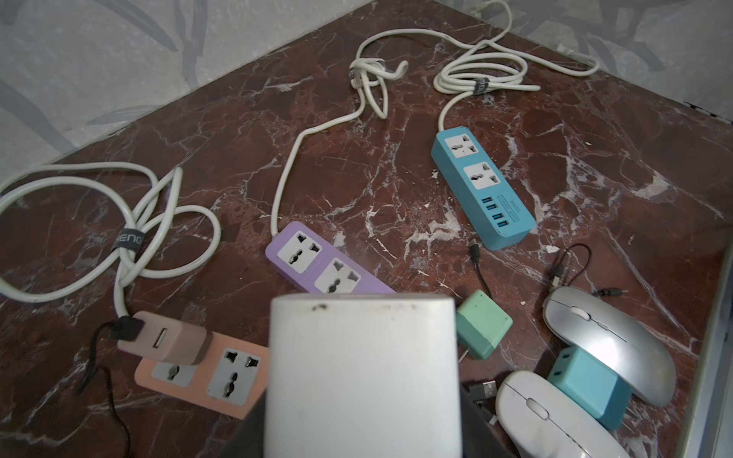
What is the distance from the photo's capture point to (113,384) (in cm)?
23.2

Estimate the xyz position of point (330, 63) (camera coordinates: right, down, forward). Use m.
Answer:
(-0.062, -0.283, 0.474)

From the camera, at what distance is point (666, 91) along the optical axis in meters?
0.493

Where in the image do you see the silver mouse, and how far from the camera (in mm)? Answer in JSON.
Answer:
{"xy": [606, 344], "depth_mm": 229}

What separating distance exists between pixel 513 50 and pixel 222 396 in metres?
0.661

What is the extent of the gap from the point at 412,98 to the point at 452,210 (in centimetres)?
21.2

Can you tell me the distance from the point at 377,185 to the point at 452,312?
28.9cm

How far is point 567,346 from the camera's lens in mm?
251

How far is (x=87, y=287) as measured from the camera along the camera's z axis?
27.5 centimetres

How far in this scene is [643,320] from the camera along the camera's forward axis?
10.34 inches

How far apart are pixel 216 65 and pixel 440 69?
0.409 metres

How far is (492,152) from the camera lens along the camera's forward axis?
1.227 ft

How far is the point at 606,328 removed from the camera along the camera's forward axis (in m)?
0.235

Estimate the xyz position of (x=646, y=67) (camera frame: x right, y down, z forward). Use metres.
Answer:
(0.543, -0.289, 0.494)

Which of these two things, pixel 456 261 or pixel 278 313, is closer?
pixel 278 313

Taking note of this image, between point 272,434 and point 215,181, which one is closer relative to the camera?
point 272,434

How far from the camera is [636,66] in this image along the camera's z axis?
19.76 inches

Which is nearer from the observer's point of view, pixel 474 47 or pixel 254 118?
pixel 254 118
